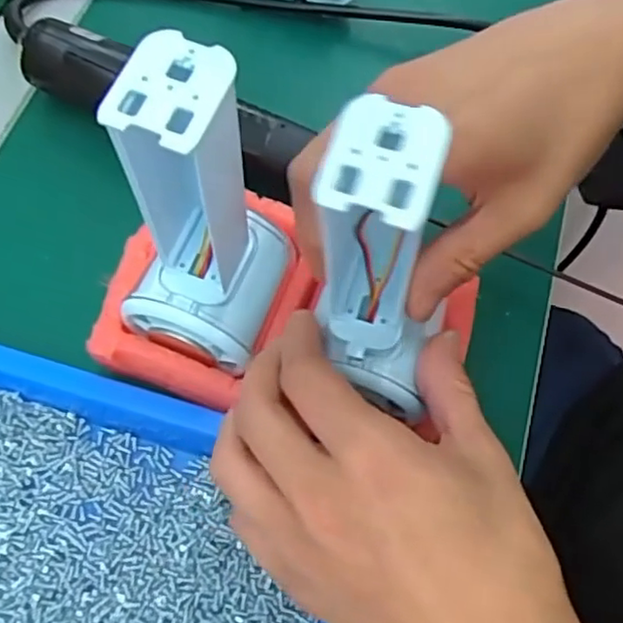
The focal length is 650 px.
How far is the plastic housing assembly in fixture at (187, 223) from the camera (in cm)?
21.6
